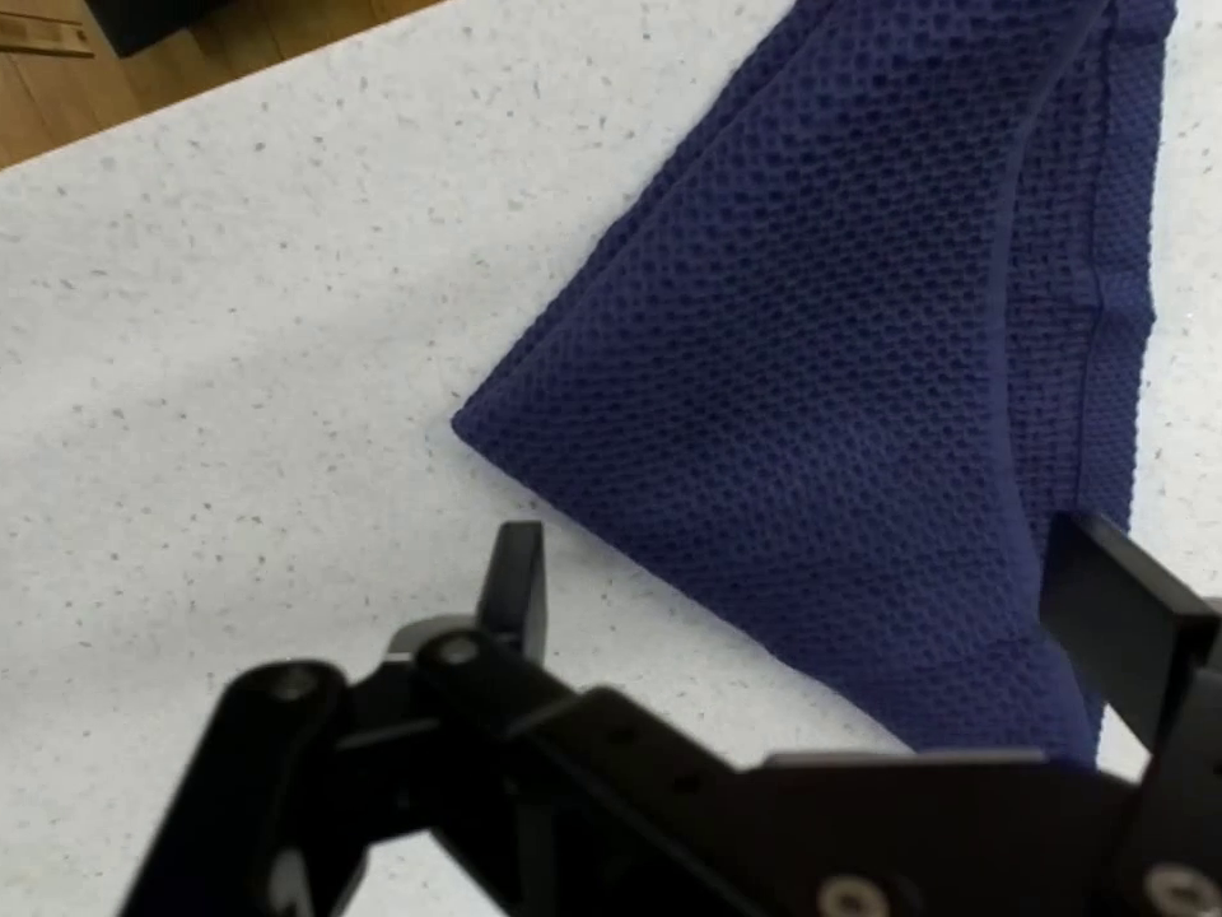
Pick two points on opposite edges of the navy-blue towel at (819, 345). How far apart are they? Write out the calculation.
Real size ≈ 17.7 cm
Edge pixels: (545, 311), (1137, 386)
Size in the image = √((1137 - 545)² + (386 - 311)²) = 597 px
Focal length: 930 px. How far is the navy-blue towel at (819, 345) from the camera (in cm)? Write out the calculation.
Distance from the camera = focal length · real size / size in the image = 930 · 17.7 / 597 = 27.6 cm
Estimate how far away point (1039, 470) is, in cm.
28.9
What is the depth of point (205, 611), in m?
0.314
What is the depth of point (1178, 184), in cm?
25.9
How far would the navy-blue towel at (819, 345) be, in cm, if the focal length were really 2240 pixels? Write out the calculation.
Distance from the camera = focal length · real size / size in the image = 2240 · 17.7 / 597 = 66.4 cm
